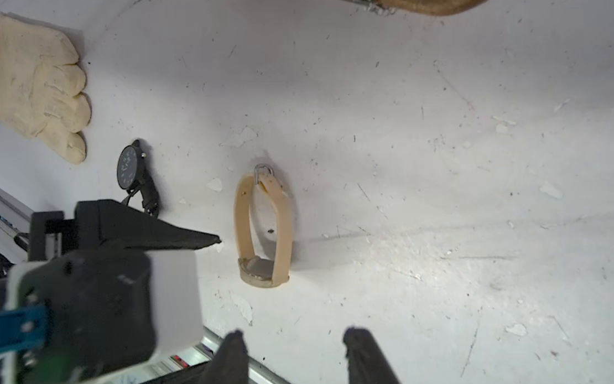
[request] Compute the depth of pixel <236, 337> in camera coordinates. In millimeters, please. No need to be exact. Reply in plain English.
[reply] Its depth is about 95 millimetres.
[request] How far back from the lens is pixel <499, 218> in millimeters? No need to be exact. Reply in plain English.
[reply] Its depth is about 209 millimetres.
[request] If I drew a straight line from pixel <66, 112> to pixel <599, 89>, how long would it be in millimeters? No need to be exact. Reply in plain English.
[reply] Best guess: 465 millimetres.
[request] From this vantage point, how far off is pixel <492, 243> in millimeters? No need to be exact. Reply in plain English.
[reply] It's roughly 213 millimetres from the lens.
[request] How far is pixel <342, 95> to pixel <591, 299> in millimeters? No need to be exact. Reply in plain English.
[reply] Just about 164 millimetres.
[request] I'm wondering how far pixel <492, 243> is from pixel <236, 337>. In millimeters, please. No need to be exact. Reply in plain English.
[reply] About 167 millimetres apart.
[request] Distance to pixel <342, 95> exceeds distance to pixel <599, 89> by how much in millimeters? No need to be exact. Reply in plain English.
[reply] I'd say 65 millimetres.
